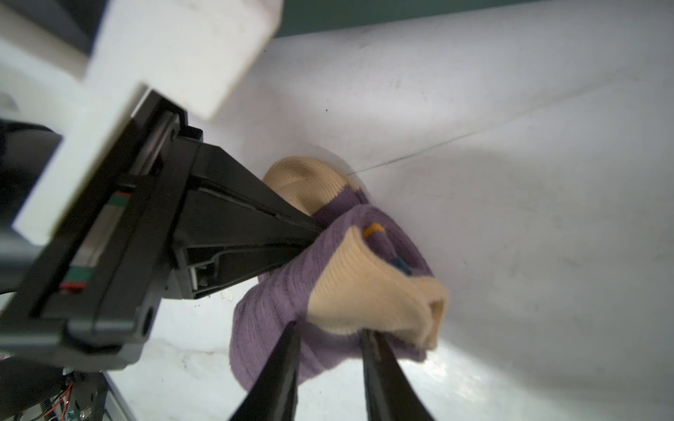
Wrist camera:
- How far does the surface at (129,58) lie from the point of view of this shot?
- about 4.1 cm
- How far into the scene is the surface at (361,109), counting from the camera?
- about 13.4 cm
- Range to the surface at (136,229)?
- about 7.4 cm
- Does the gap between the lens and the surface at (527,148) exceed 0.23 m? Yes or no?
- no
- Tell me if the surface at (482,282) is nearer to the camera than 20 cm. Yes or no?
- yes
